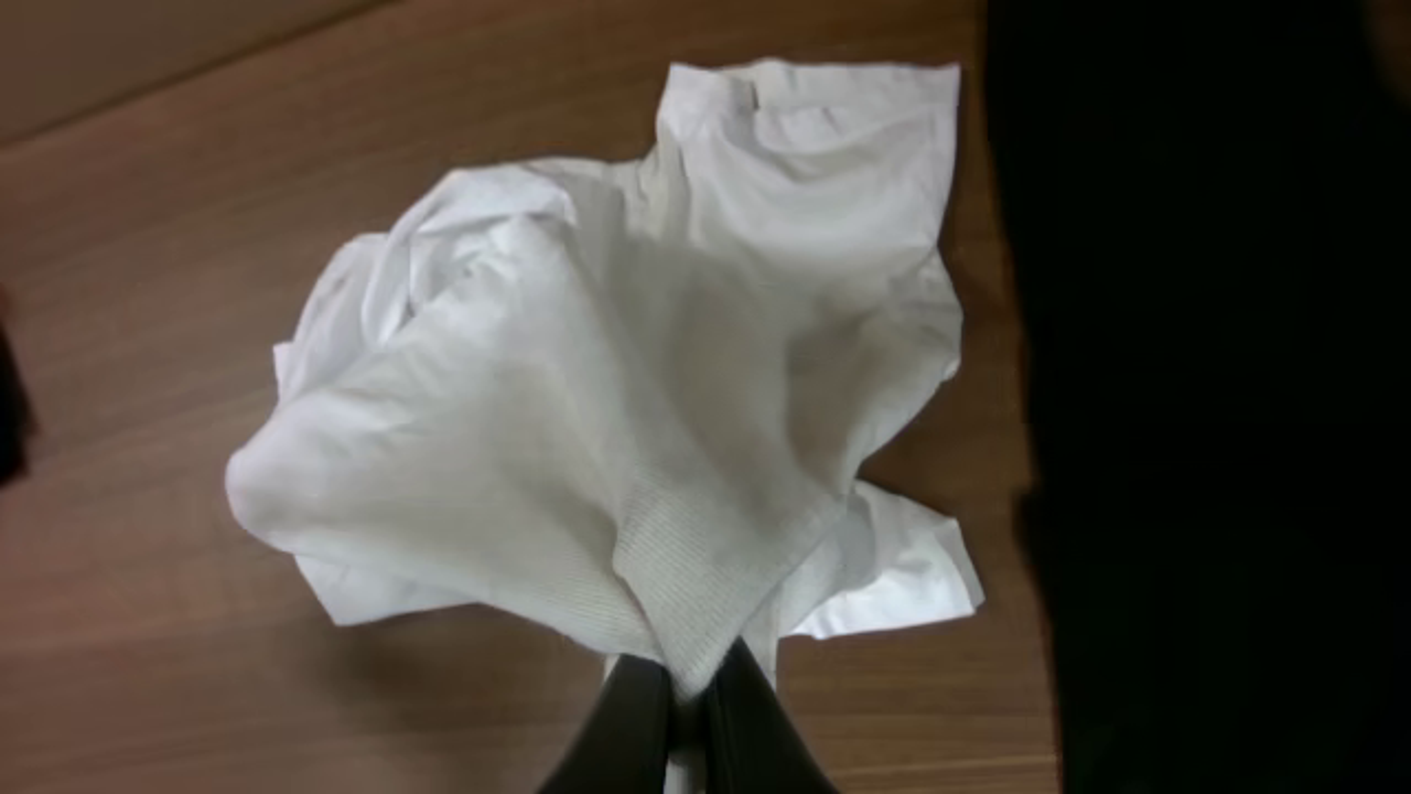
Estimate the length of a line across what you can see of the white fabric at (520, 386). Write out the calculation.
Actual size ≈ 40.3 cm
Endpoints: (281, 397), (953, 368)
Apparent size = √((953 − 281)² + (397 − 368)²) = 673 px
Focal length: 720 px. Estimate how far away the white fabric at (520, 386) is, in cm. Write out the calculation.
Distance from the camera = focal length × actual size / apparent size = 720 × 40.3 / 673 = 43.1 cm
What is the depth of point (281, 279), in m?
0.473
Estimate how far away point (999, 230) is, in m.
0.374
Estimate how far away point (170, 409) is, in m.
0.488
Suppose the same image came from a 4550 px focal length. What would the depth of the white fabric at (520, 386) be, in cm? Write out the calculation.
Distance from the camera = focal length × actual size / apparent size = 4550 × 40.3 / 673 = 272.5 cm
